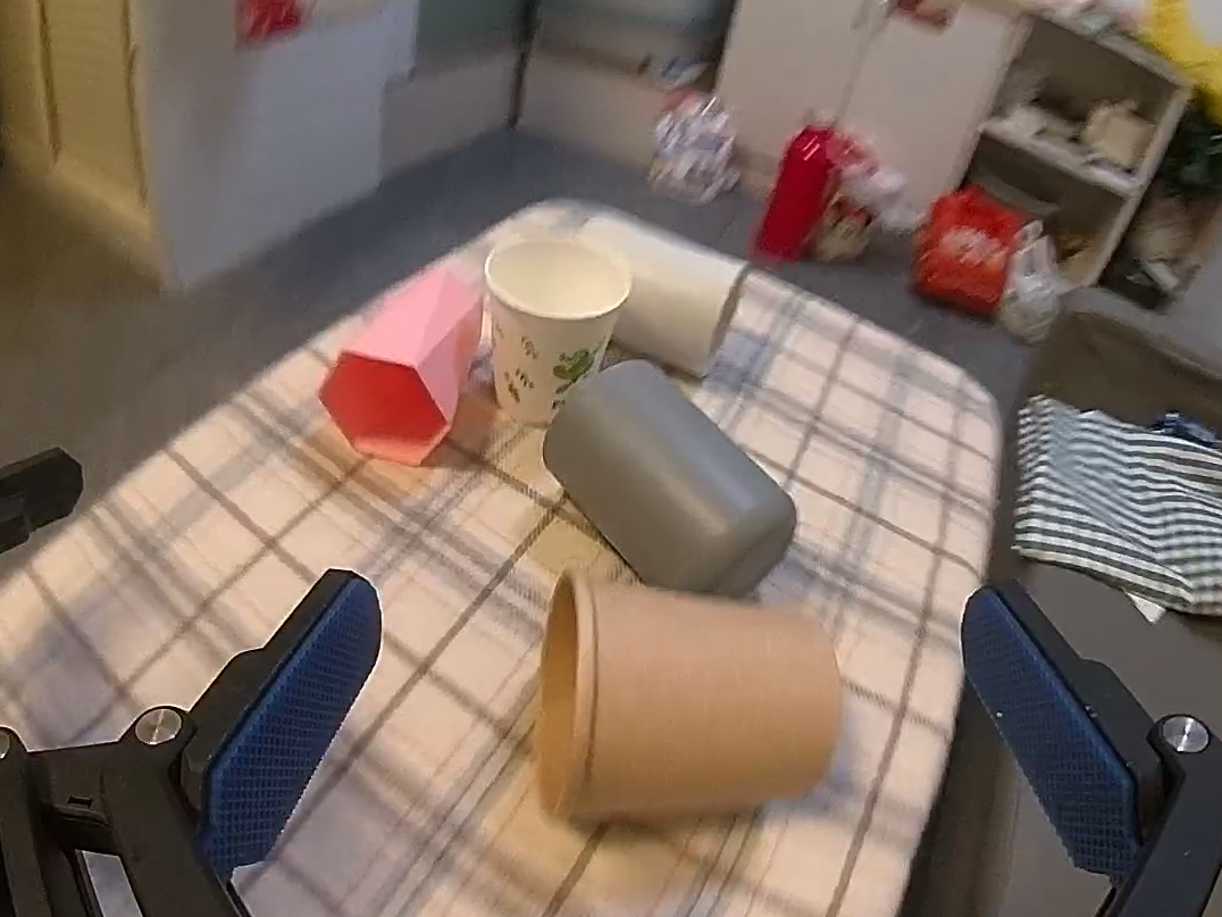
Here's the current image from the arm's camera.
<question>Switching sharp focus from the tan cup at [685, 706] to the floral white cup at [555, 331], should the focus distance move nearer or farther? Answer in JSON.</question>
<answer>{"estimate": "farther"}</answer>
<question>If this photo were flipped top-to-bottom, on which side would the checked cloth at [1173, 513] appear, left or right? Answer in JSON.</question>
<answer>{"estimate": "right"}</answer>
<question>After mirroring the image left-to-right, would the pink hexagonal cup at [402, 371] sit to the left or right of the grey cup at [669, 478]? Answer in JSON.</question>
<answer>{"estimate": "right"}</answer>
